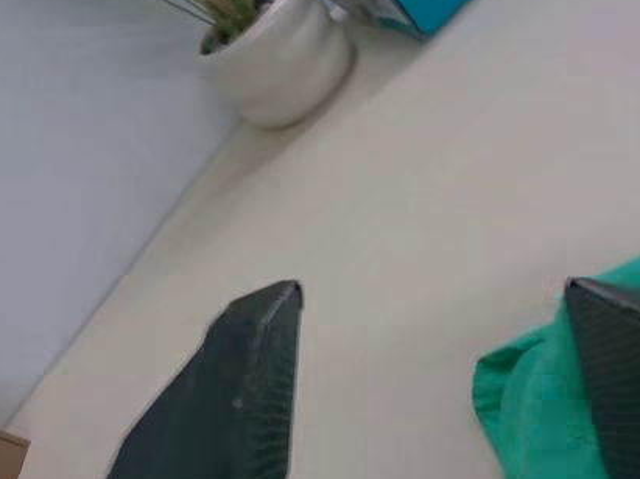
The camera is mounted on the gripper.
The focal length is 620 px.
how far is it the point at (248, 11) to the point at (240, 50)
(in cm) 4.0
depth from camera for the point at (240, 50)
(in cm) 43.7
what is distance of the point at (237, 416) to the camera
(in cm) 6.3
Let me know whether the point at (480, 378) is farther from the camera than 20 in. No.
